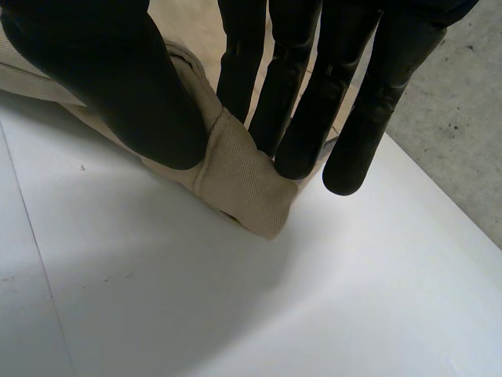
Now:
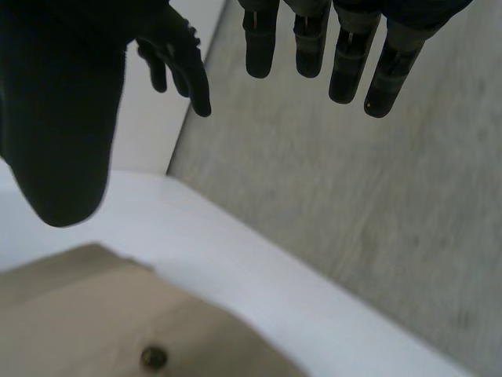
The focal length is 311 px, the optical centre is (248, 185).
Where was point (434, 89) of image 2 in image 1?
out of view
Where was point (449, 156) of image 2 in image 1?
out of view
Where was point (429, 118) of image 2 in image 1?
out of view
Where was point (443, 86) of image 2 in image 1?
out of view
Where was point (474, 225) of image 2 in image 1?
out of view
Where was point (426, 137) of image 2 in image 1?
out of view
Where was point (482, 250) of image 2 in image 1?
out of view
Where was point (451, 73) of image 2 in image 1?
out of view
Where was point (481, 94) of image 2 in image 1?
out of view
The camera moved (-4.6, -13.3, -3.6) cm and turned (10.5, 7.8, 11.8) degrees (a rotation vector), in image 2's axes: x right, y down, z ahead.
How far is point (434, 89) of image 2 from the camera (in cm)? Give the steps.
Match in image 1: out of view, so can't triangulate
Depth ≈ 52.3 cm
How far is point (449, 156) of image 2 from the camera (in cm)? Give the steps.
Match in image 1: out of view, so can't triangulate
Depth ≈ 51.7 cm
